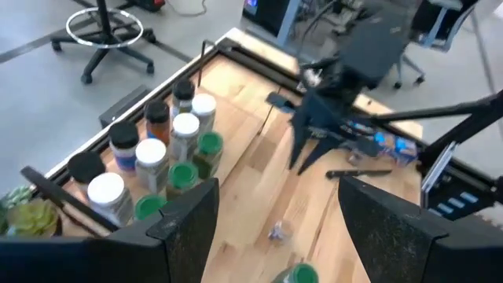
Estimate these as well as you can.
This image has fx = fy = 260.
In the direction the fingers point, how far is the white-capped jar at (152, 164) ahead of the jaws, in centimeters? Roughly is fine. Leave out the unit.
26
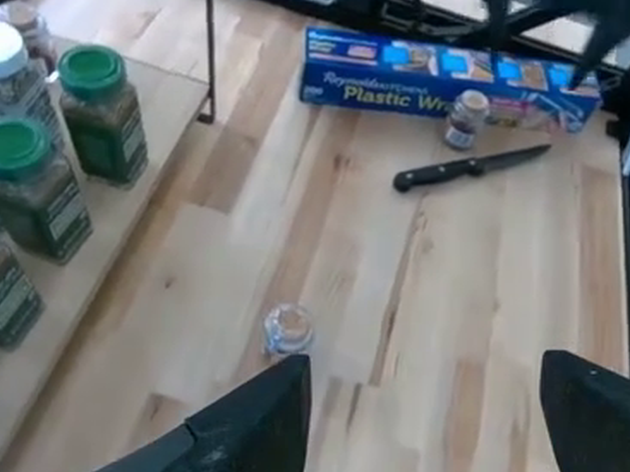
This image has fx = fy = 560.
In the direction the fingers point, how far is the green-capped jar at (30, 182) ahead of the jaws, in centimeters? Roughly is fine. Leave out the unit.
25
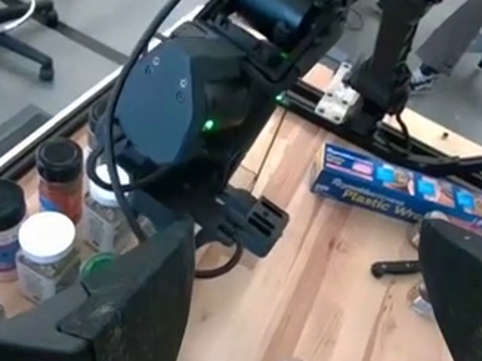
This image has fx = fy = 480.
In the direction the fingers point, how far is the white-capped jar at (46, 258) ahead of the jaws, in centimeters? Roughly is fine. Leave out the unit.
25
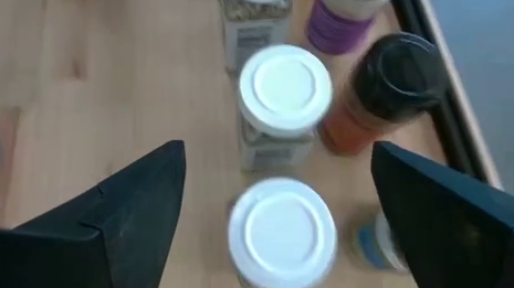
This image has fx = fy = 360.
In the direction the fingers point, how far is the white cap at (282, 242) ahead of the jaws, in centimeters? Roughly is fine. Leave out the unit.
2
